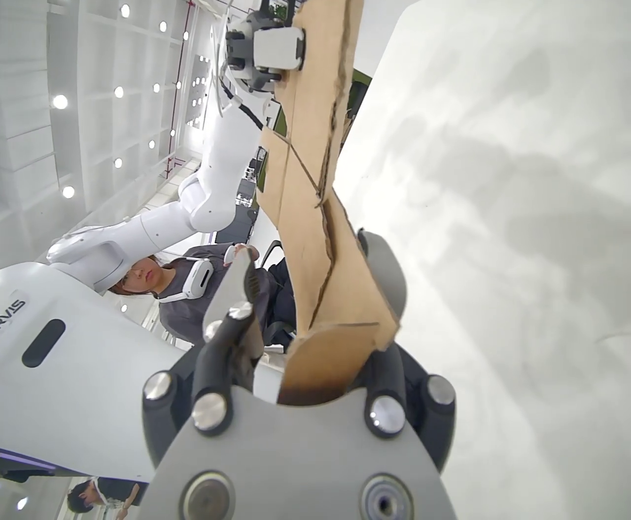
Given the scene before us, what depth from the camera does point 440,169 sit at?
0.30 m

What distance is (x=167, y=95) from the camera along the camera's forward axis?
5705 mm

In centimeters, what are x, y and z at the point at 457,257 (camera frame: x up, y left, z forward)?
(-0.7, -16.4, 25.4)

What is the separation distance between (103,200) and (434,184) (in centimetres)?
645.8

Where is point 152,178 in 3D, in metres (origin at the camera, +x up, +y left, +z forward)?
(1.844, 4.015, 5.849)

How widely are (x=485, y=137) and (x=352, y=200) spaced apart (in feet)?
0.99

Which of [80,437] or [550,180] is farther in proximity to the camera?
[80,437]

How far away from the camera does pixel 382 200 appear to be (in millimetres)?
417

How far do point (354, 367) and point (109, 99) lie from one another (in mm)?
6420

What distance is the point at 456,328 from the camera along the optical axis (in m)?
0.24

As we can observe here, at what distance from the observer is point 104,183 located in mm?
4684

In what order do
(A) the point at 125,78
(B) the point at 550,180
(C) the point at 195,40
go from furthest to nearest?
(C) the point at 195,40, (A) the point at 125,78, (B) the point at 550,180

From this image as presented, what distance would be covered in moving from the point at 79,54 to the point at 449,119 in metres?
5.84

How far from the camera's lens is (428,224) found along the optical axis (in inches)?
11.99

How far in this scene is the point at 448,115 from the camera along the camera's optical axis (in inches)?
12.05

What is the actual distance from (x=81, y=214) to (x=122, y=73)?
291.8 cm

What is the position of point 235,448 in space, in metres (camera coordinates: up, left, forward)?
(-0.046, 0.017, 0.051)

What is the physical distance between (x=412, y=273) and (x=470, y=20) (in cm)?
36.6

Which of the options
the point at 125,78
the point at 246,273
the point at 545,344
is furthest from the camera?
the point at 125,78

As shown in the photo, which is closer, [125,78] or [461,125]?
[461,125]

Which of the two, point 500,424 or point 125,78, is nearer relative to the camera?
point 500,424

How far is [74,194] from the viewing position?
4.10m

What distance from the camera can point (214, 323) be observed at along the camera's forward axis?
0.09 meters
